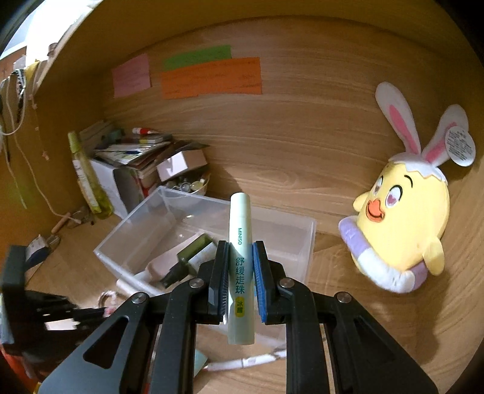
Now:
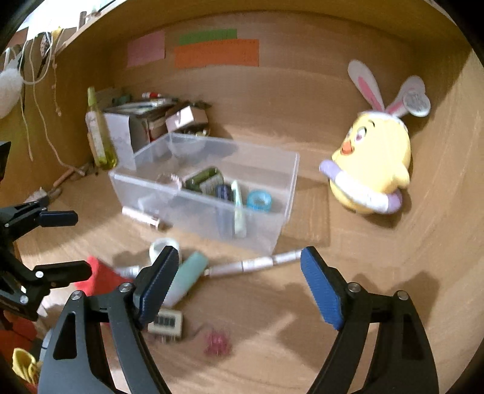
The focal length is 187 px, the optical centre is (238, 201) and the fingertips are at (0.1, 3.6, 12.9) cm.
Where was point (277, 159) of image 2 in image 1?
[289, 221]
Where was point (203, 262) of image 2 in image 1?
[202, 359]
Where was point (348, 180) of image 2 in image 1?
[374, 262]
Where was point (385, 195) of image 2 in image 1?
[412, 274]
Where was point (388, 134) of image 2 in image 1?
[428, 198]
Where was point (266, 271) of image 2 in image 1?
[268, 363]
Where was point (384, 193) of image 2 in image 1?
[412, 271]
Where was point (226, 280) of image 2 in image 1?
[227, 372]
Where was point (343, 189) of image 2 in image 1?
[367, 270]
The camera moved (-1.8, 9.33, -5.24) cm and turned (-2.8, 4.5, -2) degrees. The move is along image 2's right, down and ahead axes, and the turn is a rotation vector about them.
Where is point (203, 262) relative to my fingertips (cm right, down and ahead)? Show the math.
Same point in image 1: (202, 359)
Lens distortion: too large to triangulate
Depth ~ 20.1 cm
Right of the camera ~ -4.0 cm
Down from the camera ~ 6.9 cm
Offset = (right, down, depth) - fingertips = (-4.0, 6.9, 20.1) - (0.1, 3.6, 12.9) = (-4.1, 3.3, 7.2) cm
Between the fingers? no
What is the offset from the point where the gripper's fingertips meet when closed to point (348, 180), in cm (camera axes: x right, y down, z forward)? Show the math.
Same point in image 1: (374, 262)
Lens distortion: too large to triangulate
Depth ~ 23.1 cm
Right of the camera ~ 15.5 cm
Down from the camera ~ -2.9 cm
Offset = (right, down, depth) - fingertips = (15.5, -2.9, 23.1) - (0.1, 3.6, 12.9) = (15.4, -6.5, 10.2) cm
Between the fingers? no
